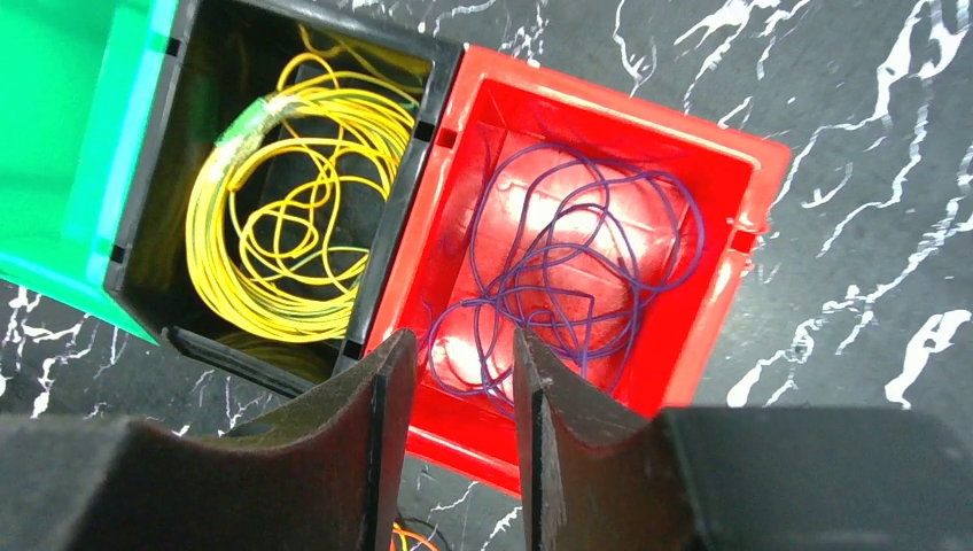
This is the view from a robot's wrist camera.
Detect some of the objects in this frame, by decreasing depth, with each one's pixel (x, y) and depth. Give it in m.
- green plastic bin: [80, 85], 0.282 m
- yellow cable: [277, 273], 0.268 m
- purple cable: [523, 295], 0.259 m
- black plastic bin: [223, 55], 0.220 m
- red plastic bin: [499, 106], 0.205 m

